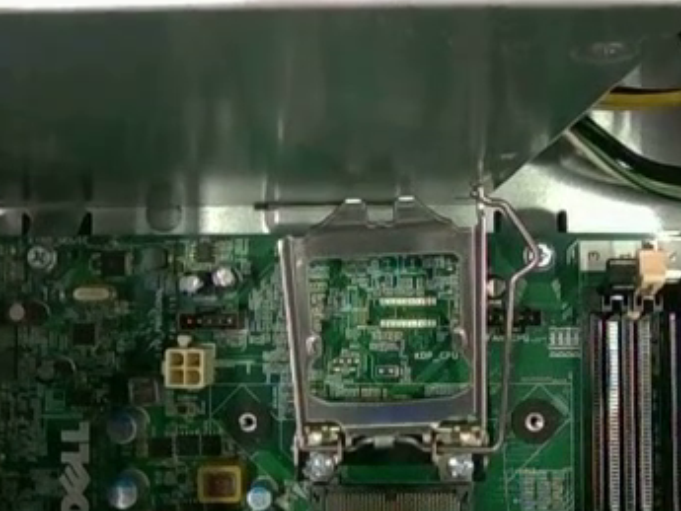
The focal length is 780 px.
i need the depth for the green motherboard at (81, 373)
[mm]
~210 millimeters
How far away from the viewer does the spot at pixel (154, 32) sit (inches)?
~2.9 inches
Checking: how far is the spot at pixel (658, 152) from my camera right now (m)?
~0.214 meters
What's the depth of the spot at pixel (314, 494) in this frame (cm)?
~20.4 centimeters
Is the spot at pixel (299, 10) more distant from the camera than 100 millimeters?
Nope
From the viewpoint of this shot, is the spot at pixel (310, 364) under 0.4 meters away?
Yep
